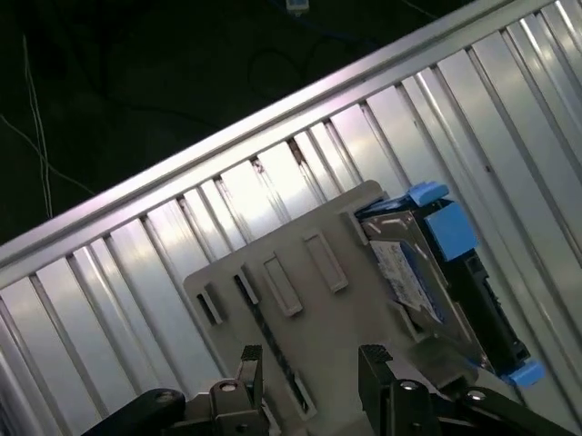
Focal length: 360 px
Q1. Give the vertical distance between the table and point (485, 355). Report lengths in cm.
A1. Around 15.5 cm

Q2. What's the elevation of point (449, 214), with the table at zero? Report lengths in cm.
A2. Around 15.9 cm

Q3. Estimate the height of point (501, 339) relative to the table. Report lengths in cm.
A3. Around 15.5 cm

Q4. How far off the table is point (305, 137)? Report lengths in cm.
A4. Around 0.0 cm

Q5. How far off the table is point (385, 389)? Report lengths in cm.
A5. Around 23.3 cm

